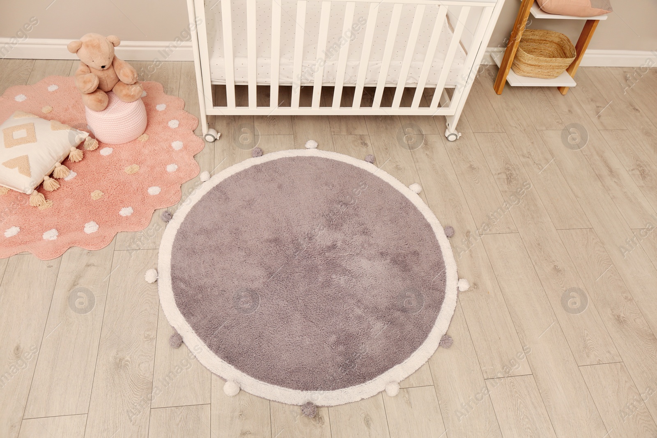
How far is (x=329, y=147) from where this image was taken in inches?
84.1

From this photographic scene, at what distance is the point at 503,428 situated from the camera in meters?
1.45

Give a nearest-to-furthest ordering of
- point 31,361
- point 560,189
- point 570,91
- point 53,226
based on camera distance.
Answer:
point 31,361
point 53,226
point 560,189
point 570,91

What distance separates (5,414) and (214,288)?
709 mm

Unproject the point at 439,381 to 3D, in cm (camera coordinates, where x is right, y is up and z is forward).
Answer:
(38, -56, 153)

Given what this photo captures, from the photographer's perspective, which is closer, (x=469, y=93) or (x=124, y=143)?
(x=124, y=143)

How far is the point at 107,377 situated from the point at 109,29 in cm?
175

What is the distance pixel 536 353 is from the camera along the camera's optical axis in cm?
162

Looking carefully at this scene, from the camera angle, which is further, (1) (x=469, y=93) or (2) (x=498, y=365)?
(1) (x=469, y=93)

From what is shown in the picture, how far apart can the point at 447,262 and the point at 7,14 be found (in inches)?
93.6

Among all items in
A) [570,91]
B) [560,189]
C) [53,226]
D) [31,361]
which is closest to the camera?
[31,361]

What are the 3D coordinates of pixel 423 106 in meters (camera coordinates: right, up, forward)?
(0.51, 0.60, 2.39)

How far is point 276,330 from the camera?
1579 mm

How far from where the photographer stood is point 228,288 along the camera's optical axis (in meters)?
1.66

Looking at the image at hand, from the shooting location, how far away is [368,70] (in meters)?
1.95

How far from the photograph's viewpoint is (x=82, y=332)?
1.51 m

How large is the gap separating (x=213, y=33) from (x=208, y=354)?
51.7 inches

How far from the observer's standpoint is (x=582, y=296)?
178 centimetres

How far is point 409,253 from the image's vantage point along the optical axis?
181 centimetres

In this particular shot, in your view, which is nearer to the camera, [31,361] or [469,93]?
[31,361]

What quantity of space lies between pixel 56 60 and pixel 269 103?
1.22m

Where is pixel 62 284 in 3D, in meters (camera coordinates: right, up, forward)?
(-0.96, -0.23, 1.61)

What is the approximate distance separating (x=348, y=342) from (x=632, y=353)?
1.05 meters
